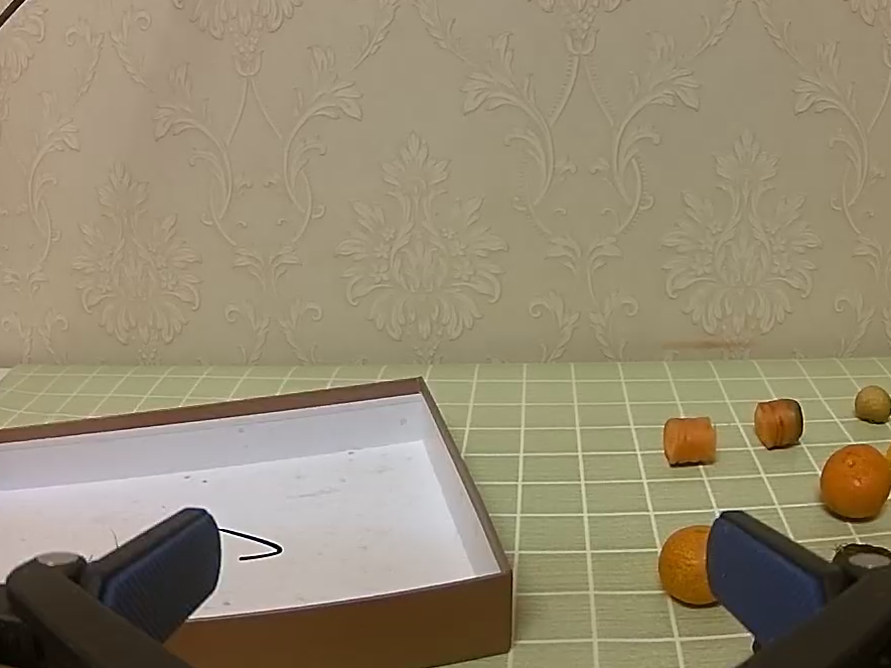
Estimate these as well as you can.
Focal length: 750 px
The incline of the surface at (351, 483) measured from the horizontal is 0°.
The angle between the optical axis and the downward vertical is 69°.
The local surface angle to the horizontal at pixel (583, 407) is 0°.
